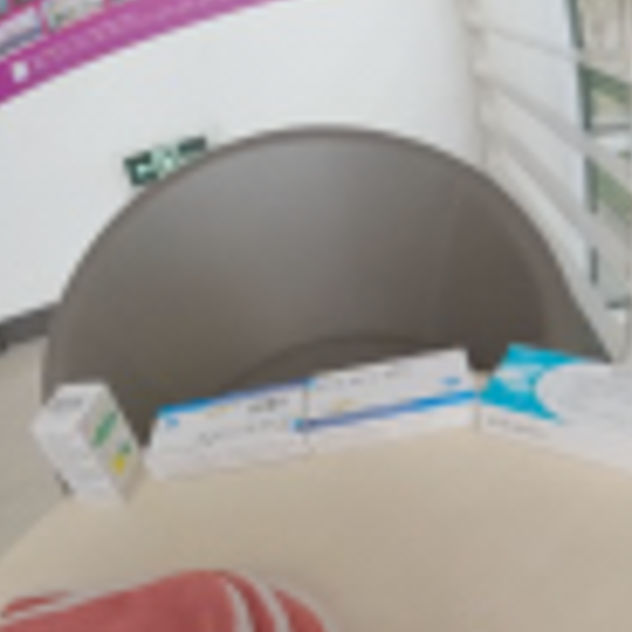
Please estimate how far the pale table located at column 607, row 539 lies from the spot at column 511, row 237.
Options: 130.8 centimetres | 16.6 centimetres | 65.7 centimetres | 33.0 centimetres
65.7 centimetres
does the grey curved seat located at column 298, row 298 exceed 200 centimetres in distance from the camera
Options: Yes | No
No
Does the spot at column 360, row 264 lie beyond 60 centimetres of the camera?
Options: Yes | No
Yes
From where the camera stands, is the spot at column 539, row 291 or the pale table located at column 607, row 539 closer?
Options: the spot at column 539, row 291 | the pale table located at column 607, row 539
the pale table located at column 607, row 539
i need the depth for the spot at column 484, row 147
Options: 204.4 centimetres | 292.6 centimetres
204.4 centimetres
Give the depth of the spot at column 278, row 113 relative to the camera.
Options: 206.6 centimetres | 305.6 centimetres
206.6 centimetres
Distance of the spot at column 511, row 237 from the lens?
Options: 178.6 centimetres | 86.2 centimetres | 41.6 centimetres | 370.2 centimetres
86.2 centimetres
